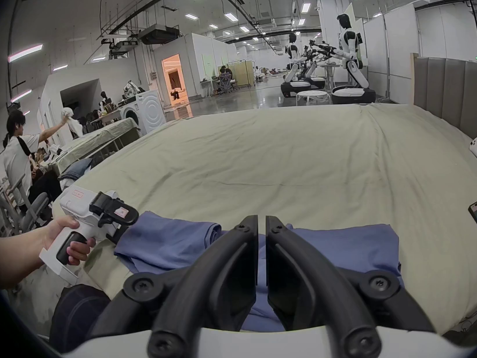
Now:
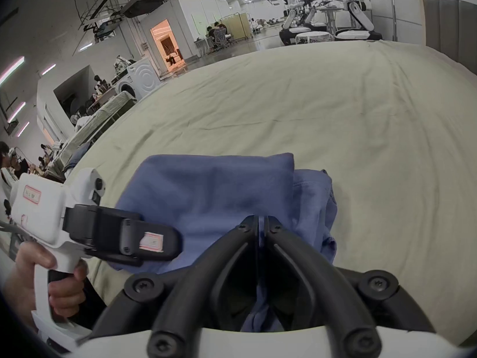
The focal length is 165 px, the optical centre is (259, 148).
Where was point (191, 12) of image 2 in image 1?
[202, 51]
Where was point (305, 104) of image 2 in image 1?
[304, 173]
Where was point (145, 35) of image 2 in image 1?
[155, 64]
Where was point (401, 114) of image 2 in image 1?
[376, 182]
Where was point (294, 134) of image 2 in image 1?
[295, 197]
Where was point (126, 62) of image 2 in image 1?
[136, 89]
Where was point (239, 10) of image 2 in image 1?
[245, 56]
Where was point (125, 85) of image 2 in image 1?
[131, 111]
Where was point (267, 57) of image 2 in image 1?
[272, 117]
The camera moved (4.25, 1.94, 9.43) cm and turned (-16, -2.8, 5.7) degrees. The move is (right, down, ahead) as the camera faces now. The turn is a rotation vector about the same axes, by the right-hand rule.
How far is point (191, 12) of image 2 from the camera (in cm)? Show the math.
Same point in image 1: (202, 51)
Lens distortion: too large to triangulate
Depth ≈ 514.7 cm
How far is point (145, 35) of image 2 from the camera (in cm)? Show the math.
Same point in image 1: (155, 64)
Lens distortion: too large to triangulate
Depth ≈ 516.9 cm
